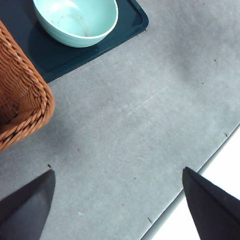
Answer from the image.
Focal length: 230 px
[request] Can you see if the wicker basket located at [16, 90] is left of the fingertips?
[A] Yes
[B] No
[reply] [A] Yes
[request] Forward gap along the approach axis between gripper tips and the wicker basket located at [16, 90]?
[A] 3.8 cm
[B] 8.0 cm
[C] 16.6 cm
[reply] [C] 16.6 cm
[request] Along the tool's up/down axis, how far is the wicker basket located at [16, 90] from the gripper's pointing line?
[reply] up 0.8 cm
